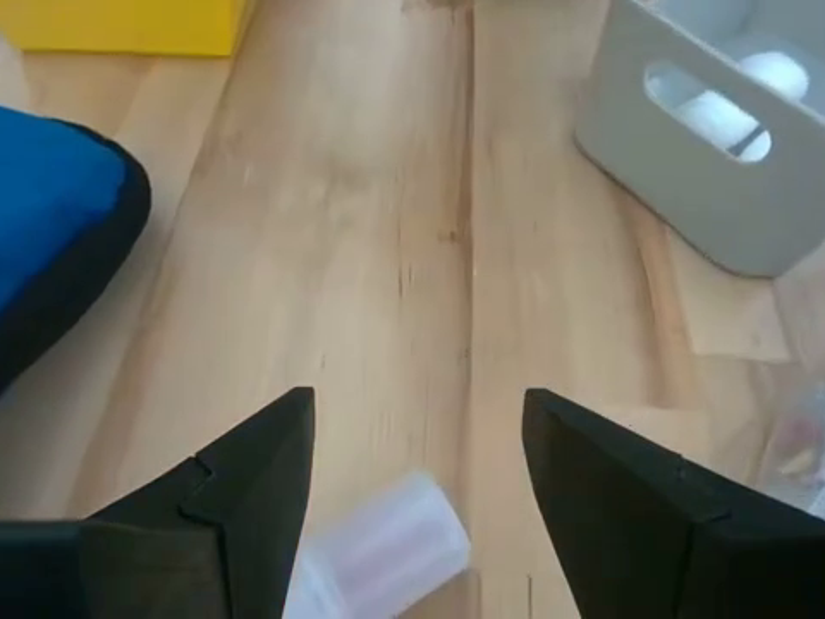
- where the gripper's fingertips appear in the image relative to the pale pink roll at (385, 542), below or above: above
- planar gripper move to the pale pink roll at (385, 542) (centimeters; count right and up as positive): (-0.8, -6.2)
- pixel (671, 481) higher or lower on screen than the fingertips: lower
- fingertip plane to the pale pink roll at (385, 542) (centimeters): 3.1
